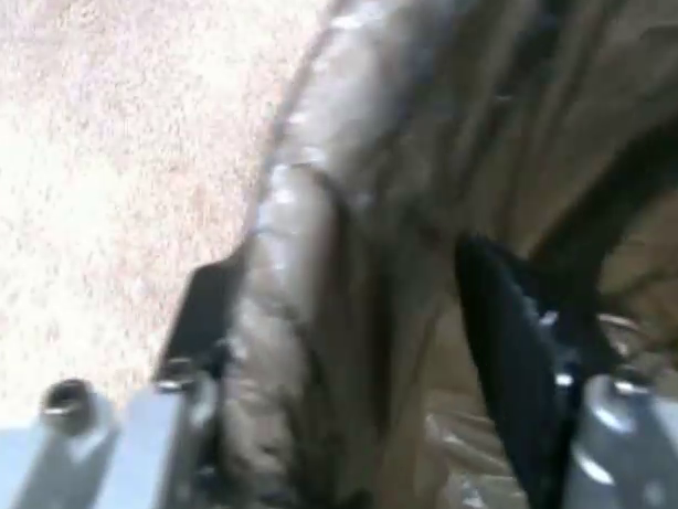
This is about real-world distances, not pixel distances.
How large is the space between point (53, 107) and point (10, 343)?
13.3cm

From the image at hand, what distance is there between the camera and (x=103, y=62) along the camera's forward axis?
0.396m

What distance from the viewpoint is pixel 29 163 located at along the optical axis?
0.370 meters

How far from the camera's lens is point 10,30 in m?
0.405

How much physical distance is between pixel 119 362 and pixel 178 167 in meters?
0.107

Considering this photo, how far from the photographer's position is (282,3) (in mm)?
413

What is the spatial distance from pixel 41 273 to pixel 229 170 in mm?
133

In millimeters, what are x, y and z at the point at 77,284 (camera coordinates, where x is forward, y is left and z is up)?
(343, 170, -14)

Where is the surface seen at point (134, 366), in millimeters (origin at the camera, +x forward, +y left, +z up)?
(327, 127, -52)

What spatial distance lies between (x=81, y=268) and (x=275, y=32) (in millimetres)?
188

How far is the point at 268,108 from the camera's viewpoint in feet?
1.260

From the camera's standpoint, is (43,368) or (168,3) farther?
(168,3)

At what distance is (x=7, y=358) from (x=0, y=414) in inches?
1.05

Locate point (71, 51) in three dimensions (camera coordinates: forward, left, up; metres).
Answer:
(0.399, 0.202, 0.115)

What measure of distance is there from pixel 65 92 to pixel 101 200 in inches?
3.02

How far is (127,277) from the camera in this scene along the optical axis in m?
0.344

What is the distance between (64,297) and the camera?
0.340m

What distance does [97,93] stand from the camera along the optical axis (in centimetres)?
38.8

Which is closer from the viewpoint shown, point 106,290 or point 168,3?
point 106,290

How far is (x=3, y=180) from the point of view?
1.199 feet
